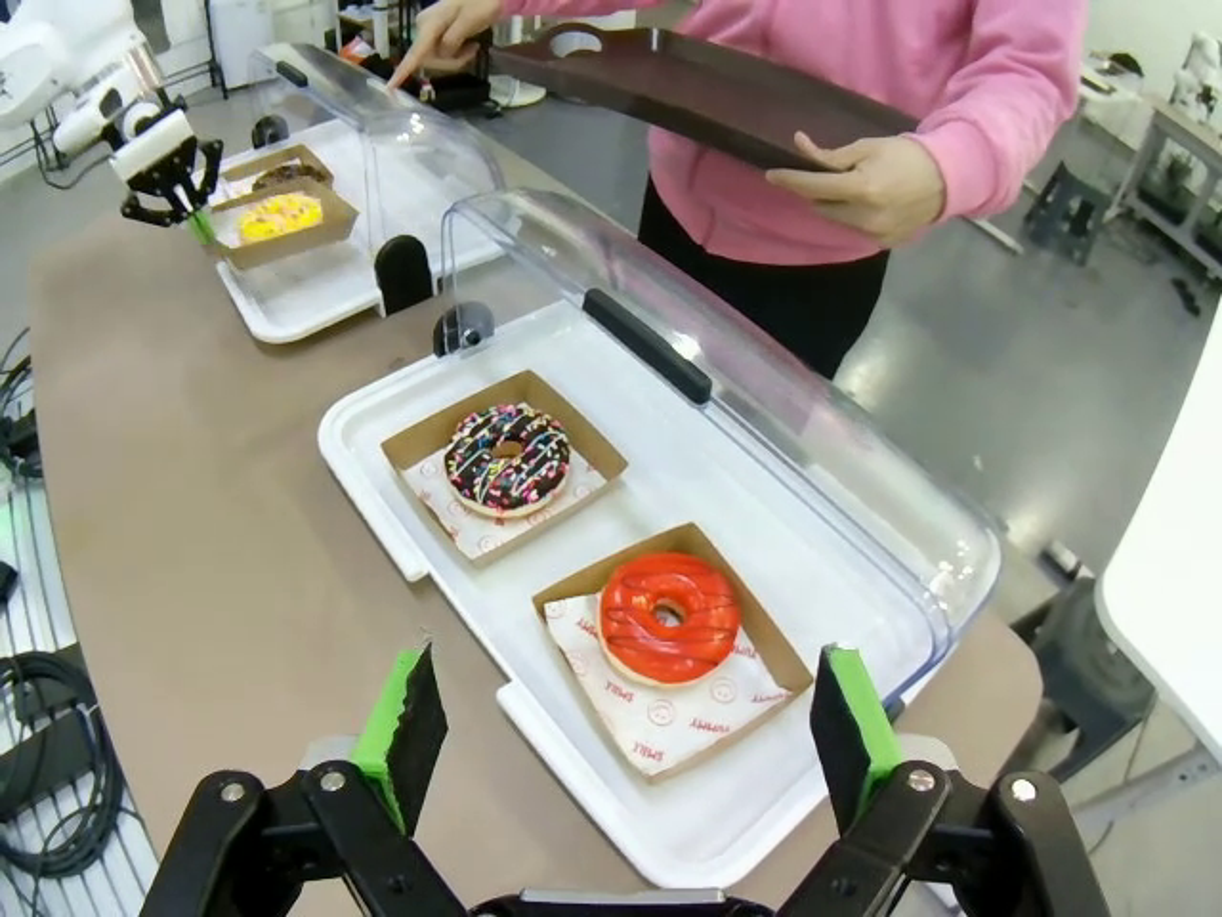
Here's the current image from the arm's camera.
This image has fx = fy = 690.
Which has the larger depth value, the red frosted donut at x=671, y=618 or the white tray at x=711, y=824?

red frosted donut

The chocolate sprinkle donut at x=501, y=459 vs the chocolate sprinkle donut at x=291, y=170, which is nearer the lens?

chocolate sprinkle donut at x=501, y=459

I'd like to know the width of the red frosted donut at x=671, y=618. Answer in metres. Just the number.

0.090

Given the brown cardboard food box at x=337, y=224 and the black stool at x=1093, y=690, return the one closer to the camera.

brown cardboard food box

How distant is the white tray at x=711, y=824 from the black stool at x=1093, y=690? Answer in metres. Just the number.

1.009

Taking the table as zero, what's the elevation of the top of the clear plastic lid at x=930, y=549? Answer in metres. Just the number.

0.200

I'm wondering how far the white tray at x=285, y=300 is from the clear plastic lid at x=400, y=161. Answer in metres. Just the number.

0.202

